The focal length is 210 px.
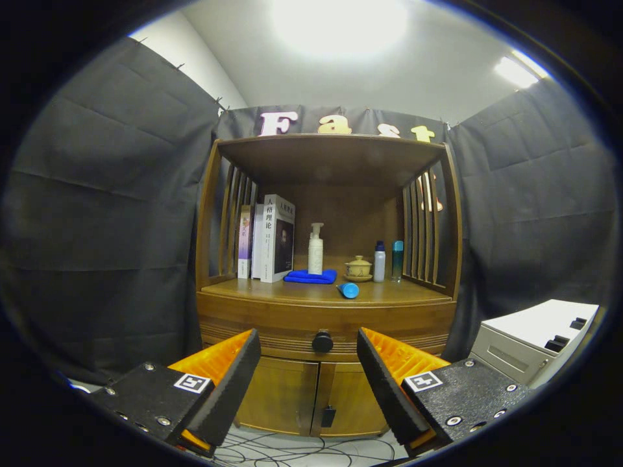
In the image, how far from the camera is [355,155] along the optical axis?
492 millimetres

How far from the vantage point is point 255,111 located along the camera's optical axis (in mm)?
1291

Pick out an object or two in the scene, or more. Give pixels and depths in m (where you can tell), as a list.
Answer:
- folded blue cloth (311, 277): 0.573 m
- white pump bottle (316, 250): 0.629 m
- teal bottle (398, 260): 0.621 m
- wooden cabinet (328, 389): 0.332 m
- top shelf (331, 146): 0.456 m
- saucer (357, 279)

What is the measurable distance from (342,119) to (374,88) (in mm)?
1157

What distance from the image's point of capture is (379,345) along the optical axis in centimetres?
11.3

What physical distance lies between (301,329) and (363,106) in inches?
65.81

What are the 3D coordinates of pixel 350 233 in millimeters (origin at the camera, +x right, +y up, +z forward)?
(135, -1, 733)

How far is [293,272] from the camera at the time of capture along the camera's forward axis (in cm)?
58.5

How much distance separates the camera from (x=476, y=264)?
38.17 inches

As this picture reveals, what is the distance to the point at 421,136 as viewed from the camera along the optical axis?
123.7 cm

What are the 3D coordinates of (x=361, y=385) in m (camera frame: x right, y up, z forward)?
(0.109, -0.366, 0.327)

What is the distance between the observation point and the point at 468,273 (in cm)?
103.5

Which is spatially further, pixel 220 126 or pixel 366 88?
pixel 366 88

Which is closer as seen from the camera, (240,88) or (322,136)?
(322,136)

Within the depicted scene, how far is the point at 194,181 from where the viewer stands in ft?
3.433

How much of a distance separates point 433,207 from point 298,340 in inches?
18.25

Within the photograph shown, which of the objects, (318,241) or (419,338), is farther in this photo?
(318,241)
